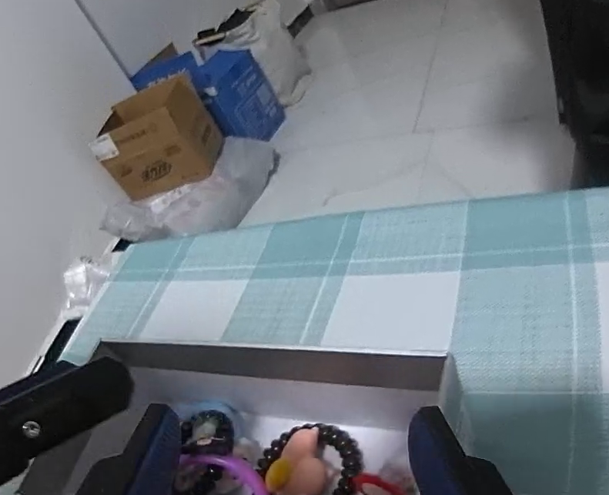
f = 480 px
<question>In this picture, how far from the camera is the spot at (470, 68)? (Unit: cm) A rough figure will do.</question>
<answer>around 131 centimetres</answer>
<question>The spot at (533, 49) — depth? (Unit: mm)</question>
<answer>around 1263 millimetres</answer>
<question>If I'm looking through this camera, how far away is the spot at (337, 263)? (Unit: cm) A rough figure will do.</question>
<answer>around 29 centimetres</answer>
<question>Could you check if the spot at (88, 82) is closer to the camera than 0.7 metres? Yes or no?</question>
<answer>no</answer>
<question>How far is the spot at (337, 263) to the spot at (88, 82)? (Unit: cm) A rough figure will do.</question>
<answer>around 117 centimetres</answer>
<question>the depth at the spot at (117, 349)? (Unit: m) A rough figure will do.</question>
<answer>around 0.23 metres</answer>
